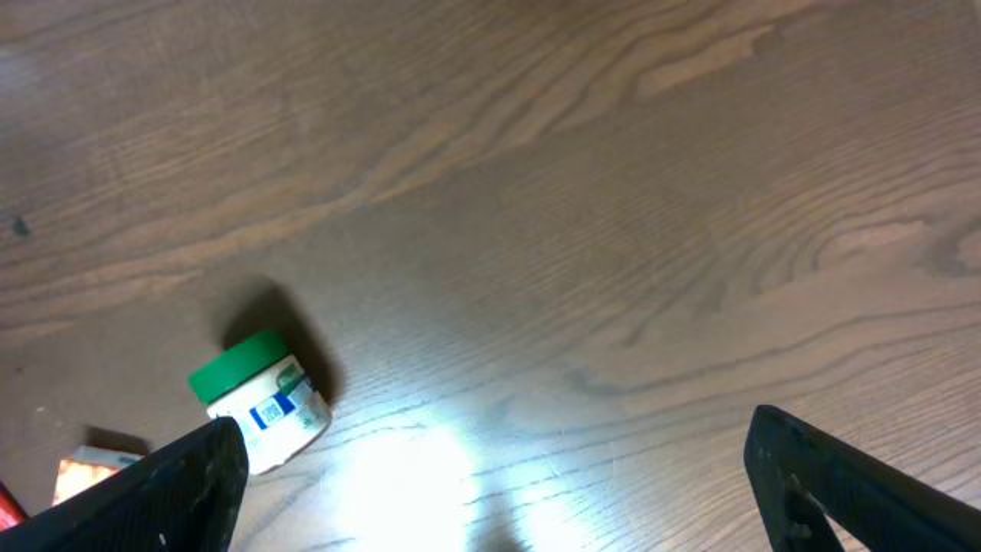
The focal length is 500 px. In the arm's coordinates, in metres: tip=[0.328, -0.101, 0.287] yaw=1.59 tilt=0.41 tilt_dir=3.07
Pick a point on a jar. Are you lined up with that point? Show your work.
Jar: pixel (253, 385)
Going straight down, the gripper lands at: (473, 310)
Gap right in the picture ≈ -0.145 m
Gap up in the picture ≈ -0.043 m
Picture right, in the arm's axes = (cos(yaw), sin(yaw)) = (cos(1.59), sin(1.59)) = (-0.019, 1.000)
Picture up, in the arm's axes = (-sin(yaw), cos(yaw)) = (-1.000, -0.019)
Move = gap right * picture right + gap up * picture up = -0.145 * (-0.019, 1.000) + (-0.043) * (-1.000, -0.019) = (0.046, -0.144) m
Target = tip + move = (0.328, -0.101) + (0.046, -0.144) = (0.374, -0.245) m
Distance to move = sqrt(0.046^2 + (-0.144)^2) = 0.151 m
Lined up (within 0.02 m)? 0.151 >= 0.02, so no
